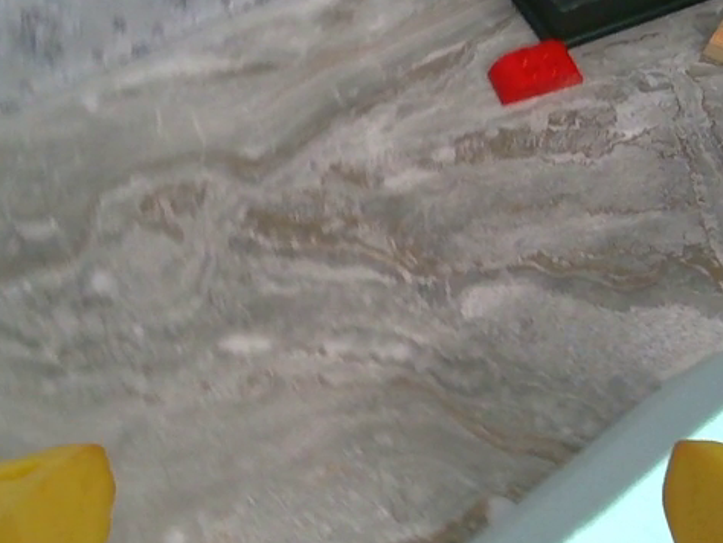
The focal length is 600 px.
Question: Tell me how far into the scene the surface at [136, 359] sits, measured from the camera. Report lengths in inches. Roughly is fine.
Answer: 15 in

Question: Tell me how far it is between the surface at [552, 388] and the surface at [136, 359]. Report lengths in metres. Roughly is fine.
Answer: 0.26 m

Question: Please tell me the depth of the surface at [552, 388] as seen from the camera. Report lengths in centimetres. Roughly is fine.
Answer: 35 cm

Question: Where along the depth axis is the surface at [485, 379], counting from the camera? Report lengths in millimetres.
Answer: 355 mm

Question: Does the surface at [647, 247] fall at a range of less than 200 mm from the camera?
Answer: No

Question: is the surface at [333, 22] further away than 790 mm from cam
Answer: No

